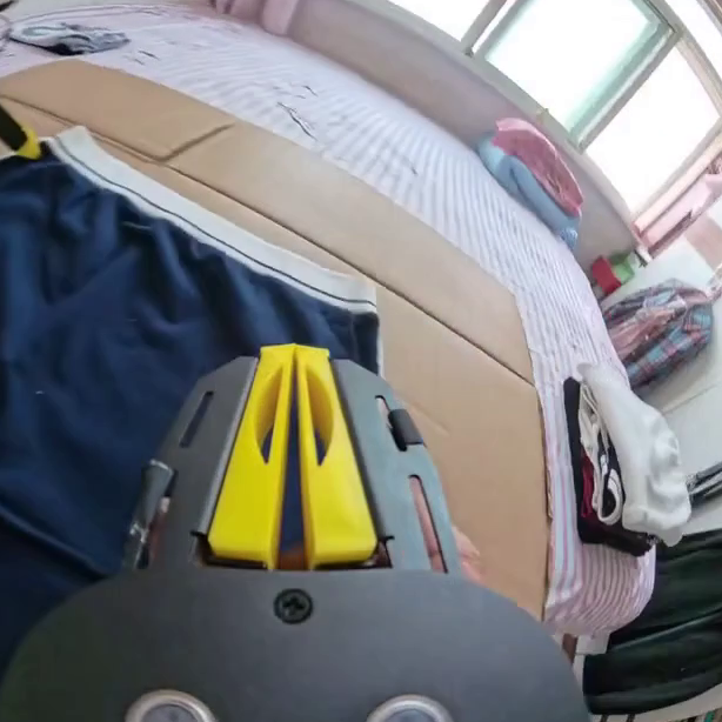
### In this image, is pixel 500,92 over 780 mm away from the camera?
Yep

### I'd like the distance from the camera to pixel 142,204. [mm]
249

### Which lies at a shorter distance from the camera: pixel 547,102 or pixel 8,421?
pixel 8,421

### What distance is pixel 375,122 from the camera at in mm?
955

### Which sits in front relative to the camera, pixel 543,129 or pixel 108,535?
pixel 108,535

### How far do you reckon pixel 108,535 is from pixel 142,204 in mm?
287

